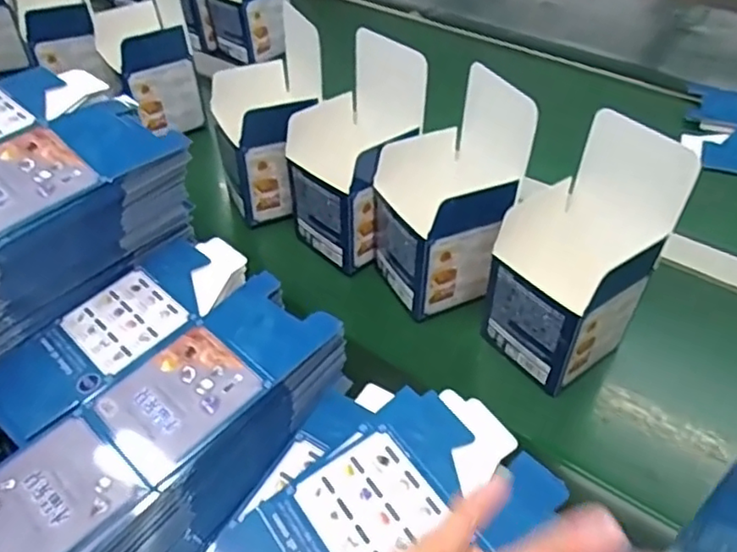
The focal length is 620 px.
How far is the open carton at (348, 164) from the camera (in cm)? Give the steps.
Edge pixels: (388, 37), (309, 246)
Physical span ≈ 20.1 cm
Span in the image = √((388 − 309)² + (246 − 37)²) = 223 px
Depth = focal length × physical span / span in the image = 620 × 20.1 / 223 = 55.9 cm
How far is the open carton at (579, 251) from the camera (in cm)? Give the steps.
Edge pixels: (642, 124), (520, 367)
Physical span ≈ 20.1 cm
Span in the image = √((642 − 520)² + (367 − 124)²) = 272 px
Depth = focal length × physical span / span in the image = 620 × 20.1 / 272 = 45.8 cm
